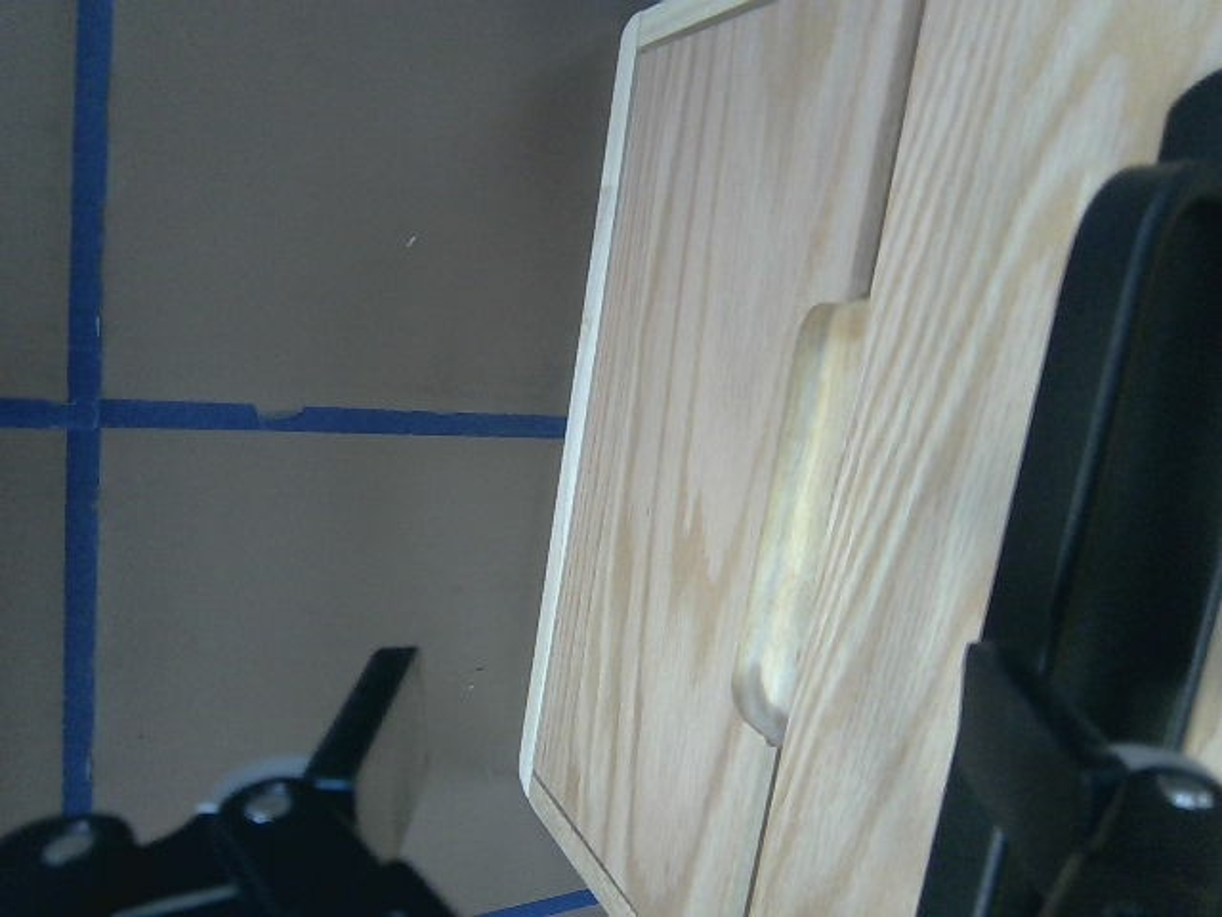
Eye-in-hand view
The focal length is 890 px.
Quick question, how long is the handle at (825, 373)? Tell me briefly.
I'd put the handle at (825, 373) at 123 millimetres.
